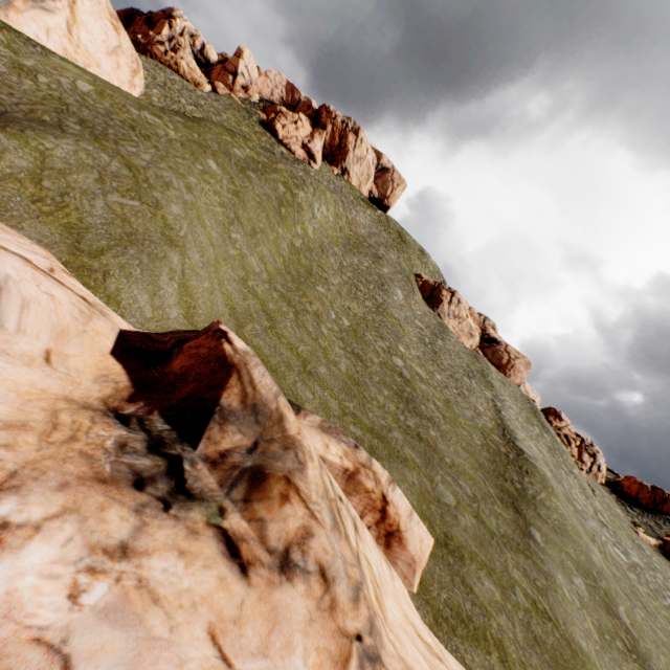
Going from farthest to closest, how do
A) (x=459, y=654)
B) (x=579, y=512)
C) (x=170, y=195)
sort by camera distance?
(x=579, y=512), (x=170, y=195), (x=459, y=654)

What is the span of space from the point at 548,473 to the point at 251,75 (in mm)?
80289

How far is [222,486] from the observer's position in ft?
21.6

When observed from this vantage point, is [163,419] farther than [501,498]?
No

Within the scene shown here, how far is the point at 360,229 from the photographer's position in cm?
5622

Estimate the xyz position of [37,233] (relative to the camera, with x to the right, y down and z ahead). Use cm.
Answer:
(-855, -290, 962)

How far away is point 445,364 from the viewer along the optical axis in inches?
1463

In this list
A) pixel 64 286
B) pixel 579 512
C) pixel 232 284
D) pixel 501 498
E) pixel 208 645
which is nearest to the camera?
pixel 208 645

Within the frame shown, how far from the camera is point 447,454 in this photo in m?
20.5

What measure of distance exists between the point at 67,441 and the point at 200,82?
206 feet

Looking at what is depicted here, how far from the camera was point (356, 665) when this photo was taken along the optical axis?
4.97 metres

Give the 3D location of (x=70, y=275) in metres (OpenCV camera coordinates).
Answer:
(-7.44, -1.66, 9.43)

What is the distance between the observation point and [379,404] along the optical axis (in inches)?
822

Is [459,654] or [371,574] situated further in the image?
[459,654]

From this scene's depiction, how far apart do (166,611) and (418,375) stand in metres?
26.7

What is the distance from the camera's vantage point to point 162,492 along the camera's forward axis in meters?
5.68

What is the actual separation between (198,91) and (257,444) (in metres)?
60.2

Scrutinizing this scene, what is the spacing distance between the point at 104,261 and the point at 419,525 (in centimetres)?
1342

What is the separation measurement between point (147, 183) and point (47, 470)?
1312cm

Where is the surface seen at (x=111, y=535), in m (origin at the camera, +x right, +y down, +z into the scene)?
(-3.05, 2.74, 4.57)

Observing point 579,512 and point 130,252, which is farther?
point 579,512

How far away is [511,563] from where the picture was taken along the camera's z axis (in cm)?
1503

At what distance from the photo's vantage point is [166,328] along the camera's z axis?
38.6 feet
